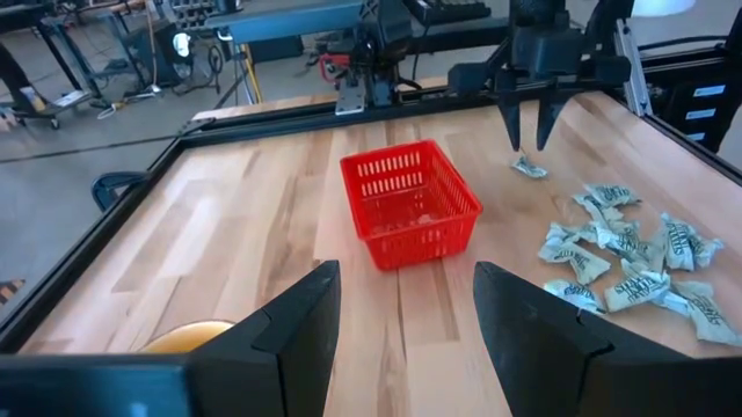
Give the lateral move that would center the gripper on the packet at 530,168.
a. right: 0.180 meters b. left: 0.180 meters
a
Camera-to-packet at 530,168 range?
a. 0.458 meters b. 0.975 meters
a
